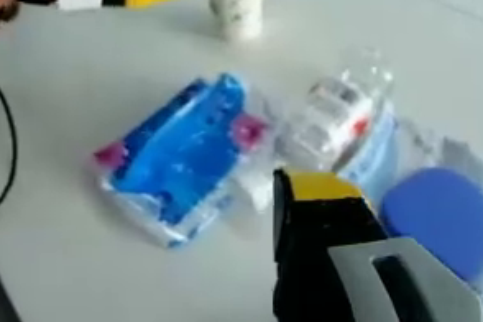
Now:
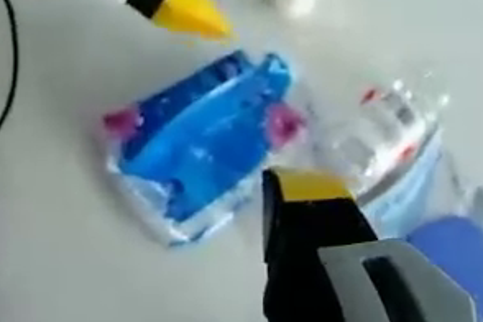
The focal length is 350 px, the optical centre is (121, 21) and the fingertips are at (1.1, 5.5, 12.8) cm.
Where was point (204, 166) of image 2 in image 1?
[186, 177]
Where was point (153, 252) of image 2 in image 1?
[155, 254]
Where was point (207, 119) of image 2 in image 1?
[180, 137]
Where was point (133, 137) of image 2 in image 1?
[122, 165]
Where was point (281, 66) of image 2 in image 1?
[233, 81]
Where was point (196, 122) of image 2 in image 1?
[170, 142]
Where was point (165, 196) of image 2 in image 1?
[157, 205]
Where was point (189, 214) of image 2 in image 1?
[180, 216]
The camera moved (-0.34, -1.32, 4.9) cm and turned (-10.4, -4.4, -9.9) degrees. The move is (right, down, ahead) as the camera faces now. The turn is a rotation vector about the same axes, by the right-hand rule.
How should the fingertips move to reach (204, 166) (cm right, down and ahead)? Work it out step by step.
Match in image 1: (186, 177)
Lens distortion: large, but it mostly cancels out here
Without the rotation = (186, 177) rotated by (10.4, 4.4, 9.9) degrees = (188, 118)
Shift in y = 118 − 166 = -48 px
Pixels from centre = 118 − 21 = 97 px
Depth = (focal length × move down − pixels from centre × move ahead) / shift = (350 × (-1.32) − 97 × 4.9) / (-48) = (-462 − 475.3) / (-48) = -937.3 / (-48) = 19.5 cm
Right of the camera ≈ 5.0 cm
Down from the camera ≈ 8.8 cm
Offset = (right, down, depth) − fingertips = (5.0, 8.8, 19.5) − (1.1, 5.5, 12.8) = (3.9, 3.3, 6.7) cm
Is that point where the fingertips would close? no
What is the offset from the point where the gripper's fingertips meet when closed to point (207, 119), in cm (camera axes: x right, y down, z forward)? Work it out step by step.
Match in image 1: (180, 137)
Lens distortion: too large to triangulate
Estimated depth ≈ 21.0 cm
Right of the camera ≈ 5.4 cm
Down from the camera ≈ 6.2 cm
Offset = (right, down, depth) − fingertips = (5.4, 6.2, 21.0) − (1.1, 5.5, 12.8) = (4.3, 0.7, 8.2) cm
Is that point where the fingertips would close? no
